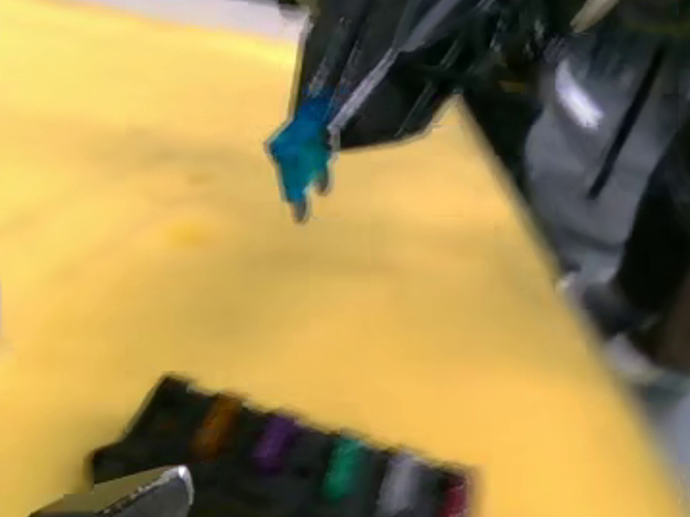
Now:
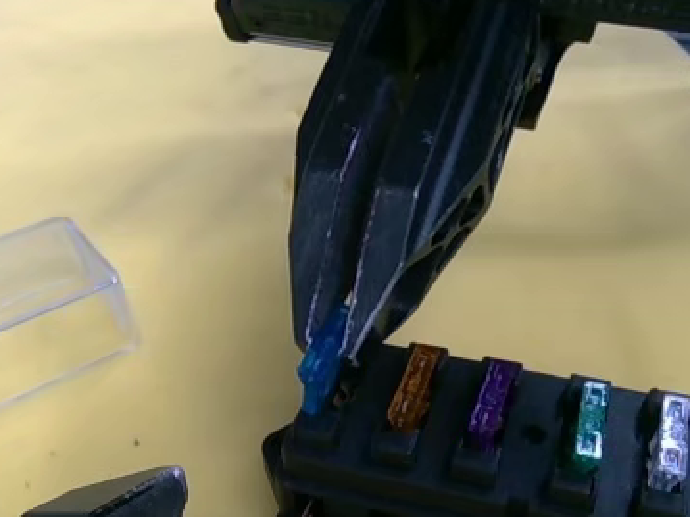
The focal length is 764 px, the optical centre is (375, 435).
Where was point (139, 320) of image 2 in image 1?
[5, 330]
